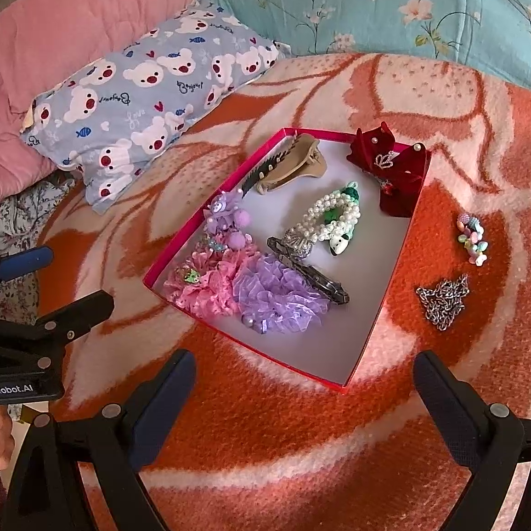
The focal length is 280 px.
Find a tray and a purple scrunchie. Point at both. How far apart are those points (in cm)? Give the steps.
Tray: at (339, 340), depth ≈ 20.6 cm
Purple scrunchie: at (284, 296), depth ≈ 20.5 cm
Gap in the image plane ≈ 5.2 cm
Depth gap = 20.6 − 20.5 = 0.1 cm
Total distance = √(gap in the image plane² + depth gap²) = √(5.2² + 0.1²) = 5.2 cm
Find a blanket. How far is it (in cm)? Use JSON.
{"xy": [278, 430], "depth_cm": 18.1}
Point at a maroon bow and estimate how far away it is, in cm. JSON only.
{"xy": [392, 172], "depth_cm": 27.2}
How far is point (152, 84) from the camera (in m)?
0.367
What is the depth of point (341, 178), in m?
0.322
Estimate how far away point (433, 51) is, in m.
0.365
